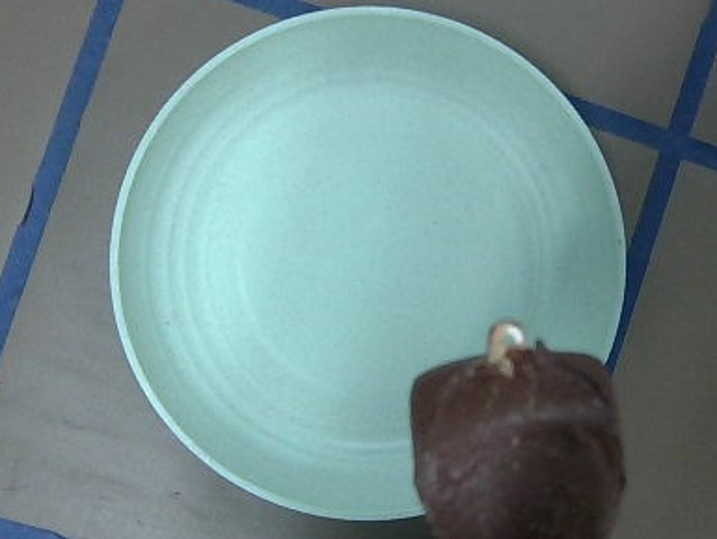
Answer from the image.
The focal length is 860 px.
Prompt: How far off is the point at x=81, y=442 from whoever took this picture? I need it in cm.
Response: 36.7 cm.

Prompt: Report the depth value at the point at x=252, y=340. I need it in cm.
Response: 35.9 cm.

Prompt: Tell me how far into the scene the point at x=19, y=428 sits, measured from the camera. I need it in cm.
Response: 36.7 cm.

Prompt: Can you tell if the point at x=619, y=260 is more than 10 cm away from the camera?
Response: Yes.

